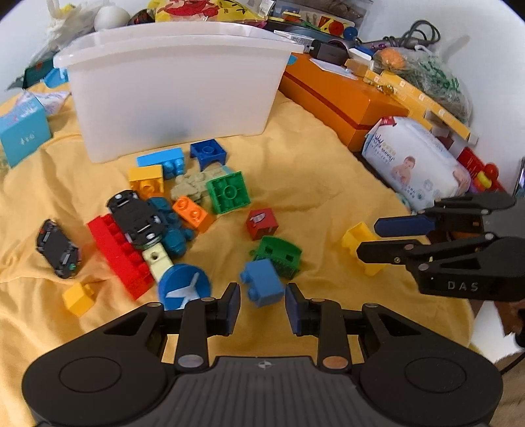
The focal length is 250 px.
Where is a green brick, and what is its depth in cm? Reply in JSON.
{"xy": [278, 252], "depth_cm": 19.4}
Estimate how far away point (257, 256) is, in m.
0.19
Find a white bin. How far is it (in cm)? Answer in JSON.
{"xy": [177, 88], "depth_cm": 20.4}
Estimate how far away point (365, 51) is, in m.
0.37
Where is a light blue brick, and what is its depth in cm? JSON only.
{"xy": [262, 286], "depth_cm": 16.2}
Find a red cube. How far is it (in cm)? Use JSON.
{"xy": [262, 223], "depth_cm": 20.1}
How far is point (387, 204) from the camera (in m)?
0.27
